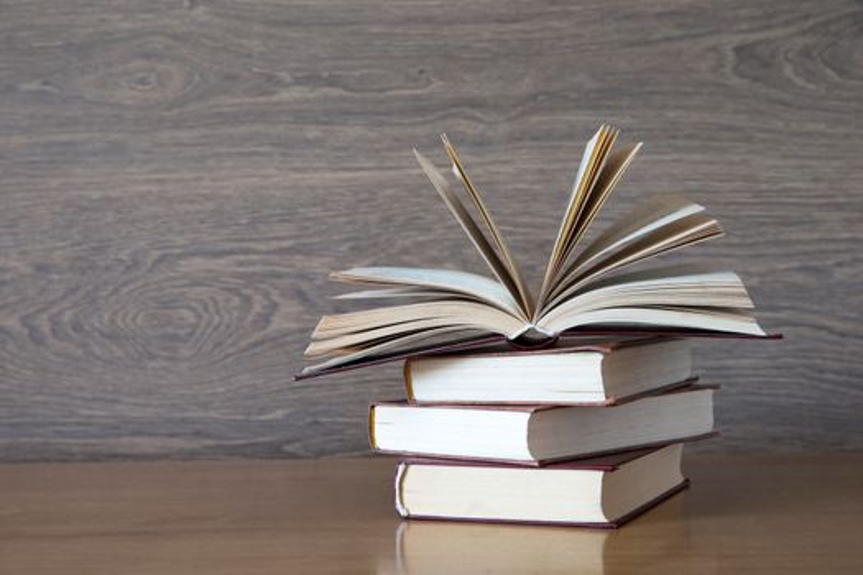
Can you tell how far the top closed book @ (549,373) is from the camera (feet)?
3.8 feet
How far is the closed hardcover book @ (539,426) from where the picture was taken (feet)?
3.8 feet
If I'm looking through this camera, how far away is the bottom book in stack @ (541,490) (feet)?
3.9 feet
